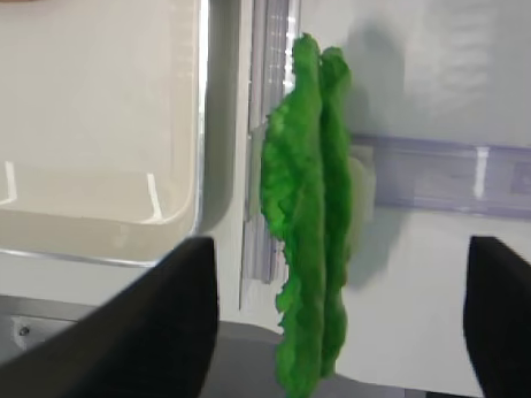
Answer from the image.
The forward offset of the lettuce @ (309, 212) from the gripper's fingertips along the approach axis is 0.024 meters.
